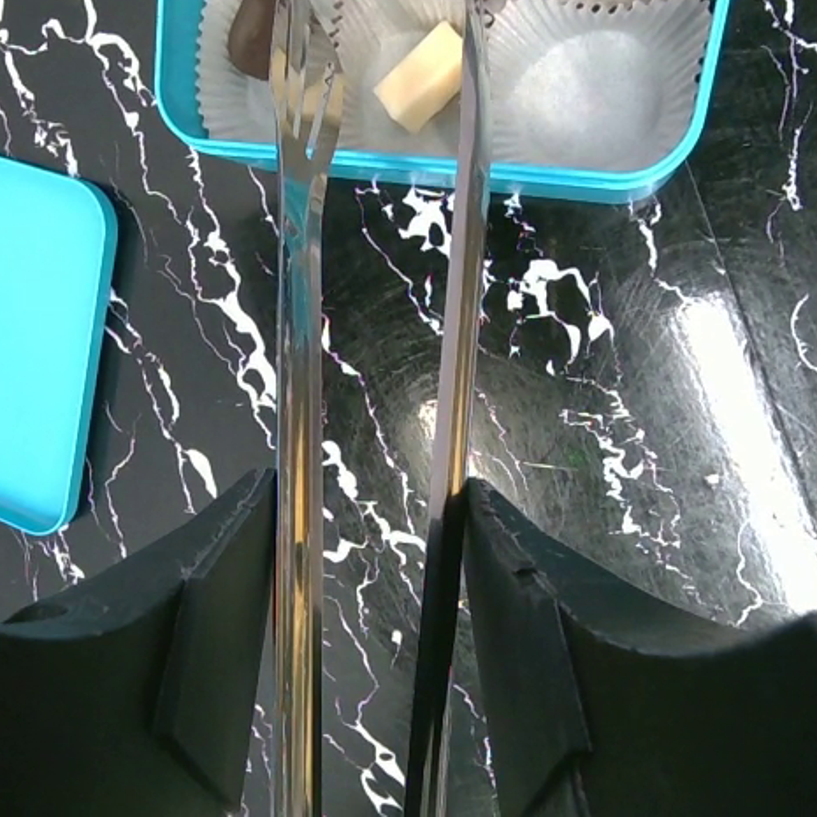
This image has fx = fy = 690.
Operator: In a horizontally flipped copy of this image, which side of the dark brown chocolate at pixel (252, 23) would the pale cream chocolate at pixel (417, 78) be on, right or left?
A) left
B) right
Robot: A
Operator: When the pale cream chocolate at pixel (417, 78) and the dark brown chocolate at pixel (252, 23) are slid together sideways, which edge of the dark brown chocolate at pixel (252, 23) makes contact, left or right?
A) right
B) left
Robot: A
